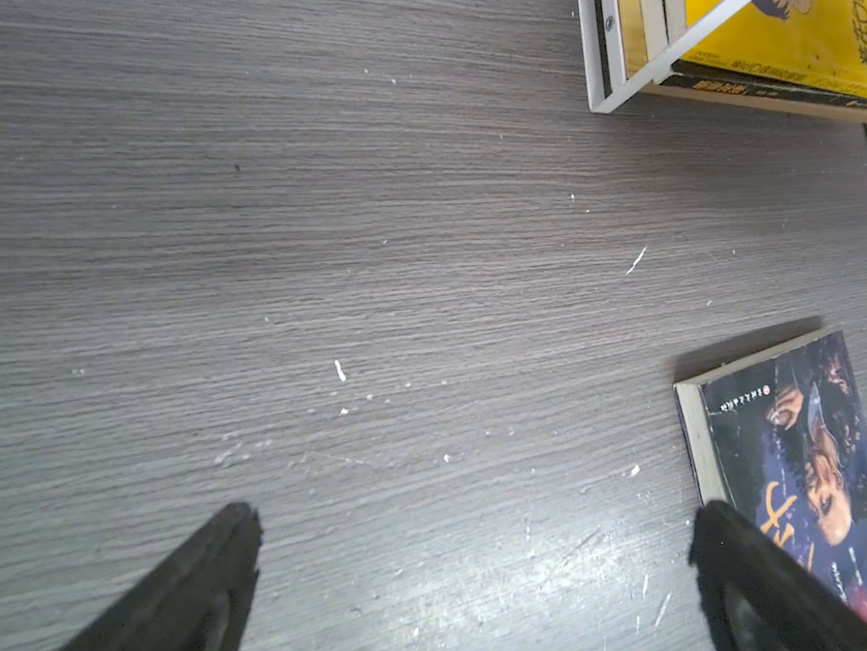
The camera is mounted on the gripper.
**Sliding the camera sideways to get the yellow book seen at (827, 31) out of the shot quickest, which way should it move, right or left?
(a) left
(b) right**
(a)

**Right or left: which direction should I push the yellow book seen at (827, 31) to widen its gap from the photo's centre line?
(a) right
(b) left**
(a)

